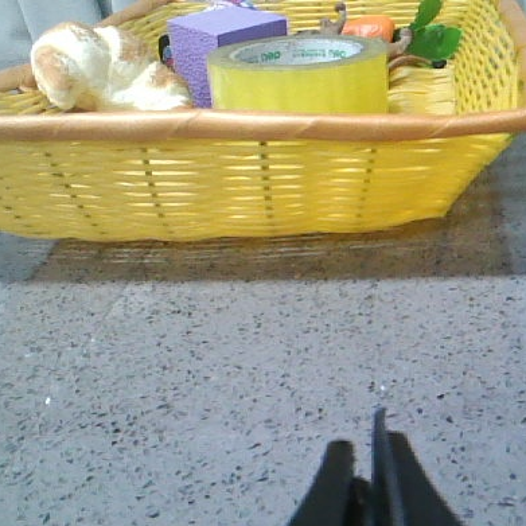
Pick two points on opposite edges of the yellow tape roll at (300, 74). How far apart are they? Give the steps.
Actual size ≈ 10.3 cm
Edge pixels: (209, 73), (386, 73)
Size in the image = 386 − 209 = 177 px
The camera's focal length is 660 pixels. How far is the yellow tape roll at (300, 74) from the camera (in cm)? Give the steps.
Distance = focal length × actual size / size in the image = 660 × 10.3 / 177 = 38.4 cm
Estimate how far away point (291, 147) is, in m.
0.25
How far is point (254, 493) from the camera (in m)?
0.19
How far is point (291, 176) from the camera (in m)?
0.26
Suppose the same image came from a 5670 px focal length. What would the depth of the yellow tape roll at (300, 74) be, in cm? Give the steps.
Distance = focal length × actual size / size in the image = 5670 × 10.3 / 177 = 329.9 cm
